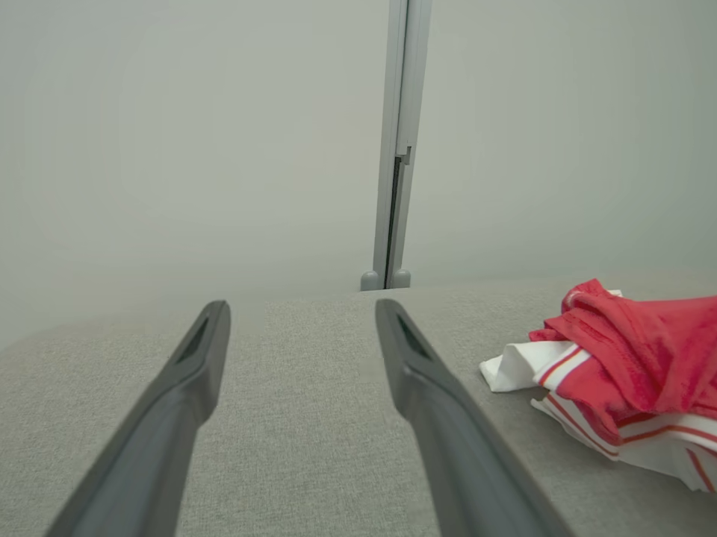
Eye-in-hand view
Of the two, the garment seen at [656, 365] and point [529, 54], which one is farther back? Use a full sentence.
Comparing the garment seen at [656, 365] with point [529, 54], the object at greater depth is point [529, 54].
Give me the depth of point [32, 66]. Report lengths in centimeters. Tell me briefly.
The range from the camera to point [32, 66] is 53.2 centimeters.
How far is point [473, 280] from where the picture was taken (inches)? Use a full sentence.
From the viewpoint of this photo, point [473, 280] is 35.5 inches away.
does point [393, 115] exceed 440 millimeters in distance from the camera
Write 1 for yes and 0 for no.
1
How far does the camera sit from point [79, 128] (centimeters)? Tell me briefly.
In camera coordinates, point [79, 128] has a depth of 58.6 centimeters.
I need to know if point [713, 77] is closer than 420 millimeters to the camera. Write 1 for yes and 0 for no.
0
